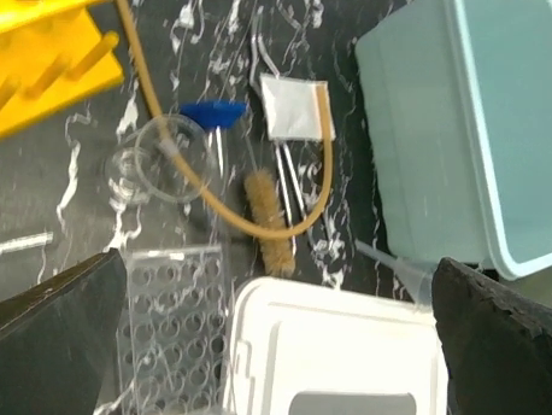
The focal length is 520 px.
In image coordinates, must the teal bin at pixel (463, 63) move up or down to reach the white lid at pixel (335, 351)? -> down
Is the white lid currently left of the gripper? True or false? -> false
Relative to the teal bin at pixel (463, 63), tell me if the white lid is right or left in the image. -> left
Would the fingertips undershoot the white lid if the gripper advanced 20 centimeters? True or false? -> false
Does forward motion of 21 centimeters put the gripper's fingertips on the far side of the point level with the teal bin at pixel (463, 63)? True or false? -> false
